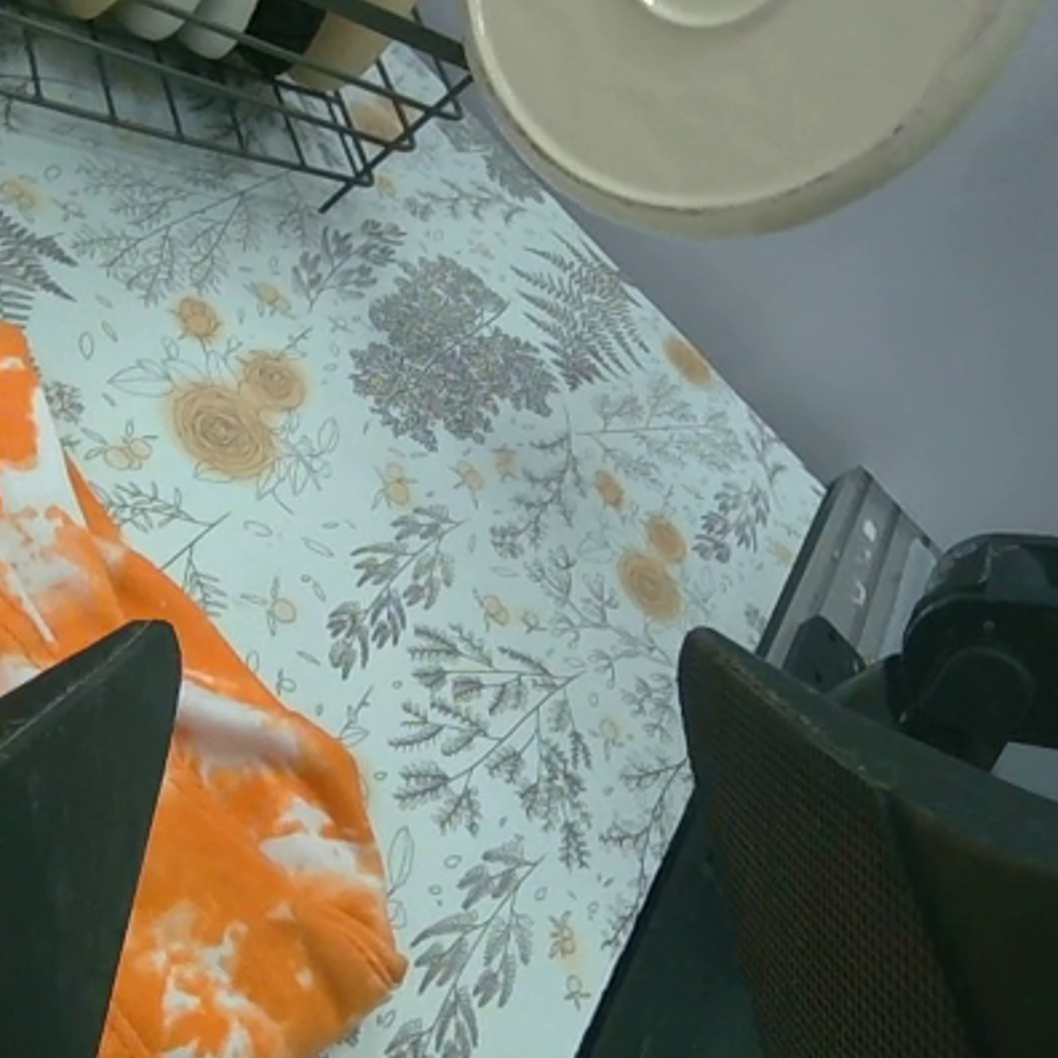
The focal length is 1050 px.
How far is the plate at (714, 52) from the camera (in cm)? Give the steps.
Physical span ≈ 17.8 cm
Edge pixels: (471, 53), (1005, 53)
Span in pixels = 1005 - 471 = 534 px
Depth = focal length · physical span / span in pixels = 1050 · 17.8 / 534 = 35.0 cm
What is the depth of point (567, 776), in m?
0.397
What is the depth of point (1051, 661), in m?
0.388
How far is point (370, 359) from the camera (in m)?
0.469
